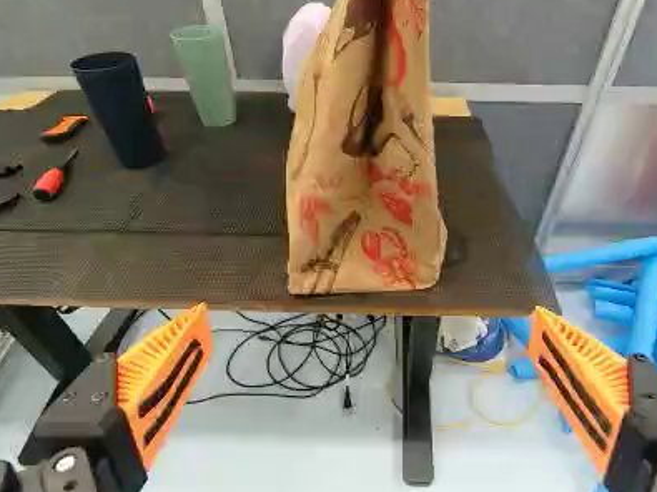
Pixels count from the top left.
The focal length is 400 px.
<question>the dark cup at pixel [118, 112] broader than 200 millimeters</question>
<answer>No.</answer>
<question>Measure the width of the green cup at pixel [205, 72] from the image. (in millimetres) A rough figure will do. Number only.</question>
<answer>77</answer>
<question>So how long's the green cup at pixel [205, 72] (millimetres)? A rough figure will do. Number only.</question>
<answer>183</answer>
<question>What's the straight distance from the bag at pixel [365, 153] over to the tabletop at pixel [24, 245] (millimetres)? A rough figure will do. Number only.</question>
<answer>497</answer>
